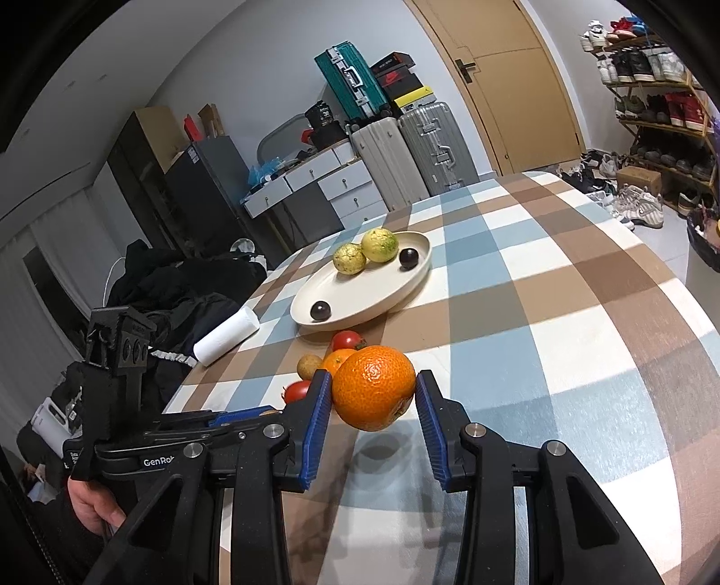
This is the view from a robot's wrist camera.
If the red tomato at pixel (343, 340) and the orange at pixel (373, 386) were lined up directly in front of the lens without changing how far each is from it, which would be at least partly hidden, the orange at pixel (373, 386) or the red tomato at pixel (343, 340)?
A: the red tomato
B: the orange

A

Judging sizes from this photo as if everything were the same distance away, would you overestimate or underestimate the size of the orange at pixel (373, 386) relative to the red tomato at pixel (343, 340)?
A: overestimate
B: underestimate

A

